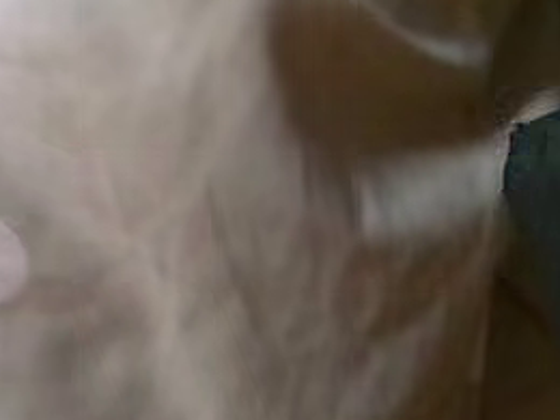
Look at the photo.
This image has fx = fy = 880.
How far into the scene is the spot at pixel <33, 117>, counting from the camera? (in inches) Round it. 6
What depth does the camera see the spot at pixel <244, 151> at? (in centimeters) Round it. 15
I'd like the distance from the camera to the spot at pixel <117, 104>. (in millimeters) 150
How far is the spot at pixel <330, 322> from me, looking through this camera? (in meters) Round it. 0.15
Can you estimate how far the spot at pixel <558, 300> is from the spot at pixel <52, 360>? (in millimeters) 84
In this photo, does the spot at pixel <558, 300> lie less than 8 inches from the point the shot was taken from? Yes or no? Yes.
